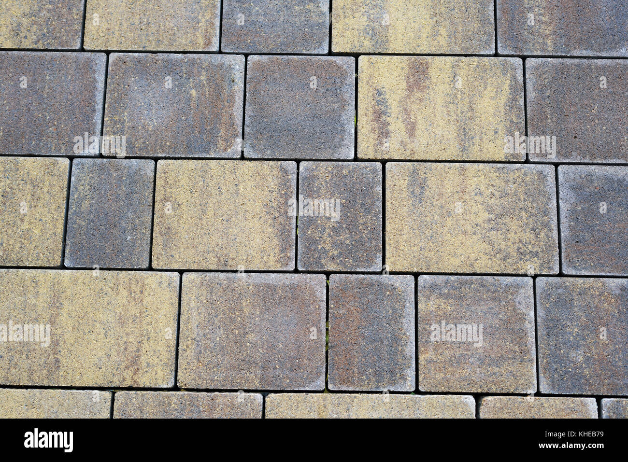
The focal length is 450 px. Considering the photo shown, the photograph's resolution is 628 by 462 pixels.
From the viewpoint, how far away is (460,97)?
2.32m

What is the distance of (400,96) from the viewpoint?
2.33 metres

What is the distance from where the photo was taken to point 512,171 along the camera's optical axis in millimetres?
2279

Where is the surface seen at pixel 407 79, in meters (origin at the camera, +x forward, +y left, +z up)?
(2.34, -0.49, 0.79)

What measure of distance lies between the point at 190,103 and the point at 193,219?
2.02ft

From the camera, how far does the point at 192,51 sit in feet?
7.74

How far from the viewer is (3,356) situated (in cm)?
221

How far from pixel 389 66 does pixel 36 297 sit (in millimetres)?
2150

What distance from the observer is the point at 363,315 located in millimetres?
2203

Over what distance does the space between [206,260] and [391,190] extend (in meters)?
0.99

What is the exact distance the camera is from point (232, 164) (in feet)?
7.48

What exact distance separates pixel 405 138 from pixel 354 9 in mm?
756

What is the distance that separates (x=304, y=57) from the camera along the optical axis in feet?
7.70

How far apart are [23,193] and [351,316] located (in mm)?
1788

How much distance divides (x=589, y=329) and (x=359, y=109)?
1.59 metres

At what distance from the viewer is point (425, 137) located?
2.30 m

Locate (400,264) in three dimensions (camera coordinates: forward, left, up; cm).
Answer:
(223, -43, -17)

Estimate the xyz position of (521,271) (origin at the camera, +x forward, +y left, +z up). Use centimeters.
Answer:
(223, -104, -20)
